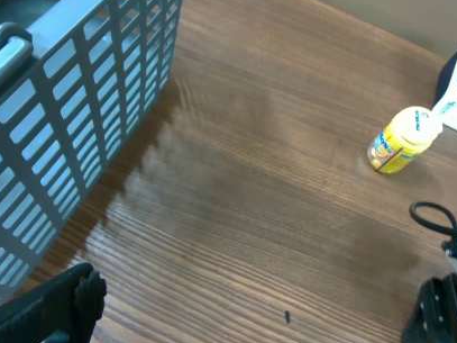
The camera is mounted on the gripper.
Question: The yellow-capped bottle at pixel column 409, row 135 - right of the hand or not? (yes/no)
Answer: Yes.

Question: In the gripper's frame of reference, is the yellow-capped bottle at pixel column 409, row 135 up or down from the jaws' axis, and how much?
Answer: 10.4 centimeters down.

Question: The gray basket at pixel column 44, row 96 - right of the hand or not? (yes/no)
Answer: No.

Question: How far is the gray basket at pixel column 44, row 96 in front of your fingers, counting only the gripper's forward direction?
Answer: Around 14.1 centimeters.

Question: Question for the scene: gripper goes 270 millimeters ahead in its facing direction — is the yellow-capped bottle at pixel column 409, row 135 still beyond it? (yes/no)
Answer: Yes.

